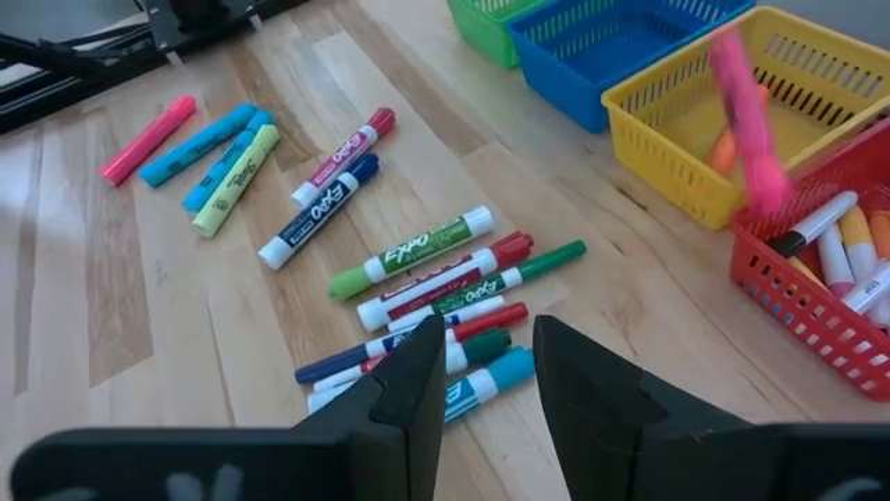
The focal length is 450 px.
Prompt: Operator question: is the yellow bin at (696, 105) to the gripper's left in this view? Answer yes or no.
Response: no

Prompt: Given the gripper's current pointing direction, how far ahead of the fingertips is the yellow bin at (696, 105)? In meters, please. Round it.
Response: approx. 0.26 m

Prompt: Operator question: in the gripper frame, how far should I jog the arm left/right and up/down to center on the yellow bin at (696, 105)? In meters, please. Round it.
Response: right by 0.18 m, up by 0.04 m

